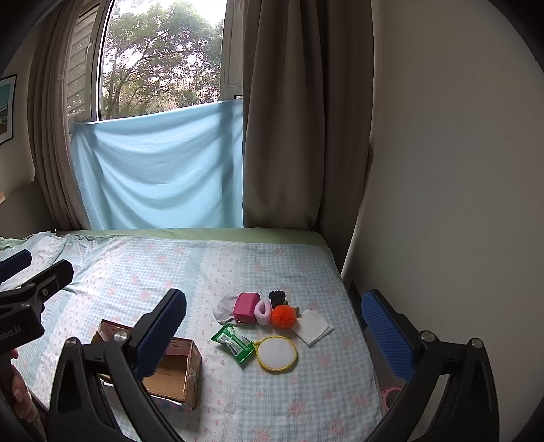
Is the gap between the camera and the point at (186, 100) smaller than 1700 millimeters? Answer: Yes.
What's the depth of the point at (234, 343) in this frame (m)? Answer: About 0.501 meters.
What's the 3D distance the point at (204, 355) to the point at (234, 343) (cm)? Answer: About 10.2 centimeters.
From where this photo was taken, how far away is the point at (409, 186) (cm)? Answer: About 56.6 centimeters.
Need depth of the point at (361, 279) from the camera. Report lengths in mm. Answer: About 899 millimeters.
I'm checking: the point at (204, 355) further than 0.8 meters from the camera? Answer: No.
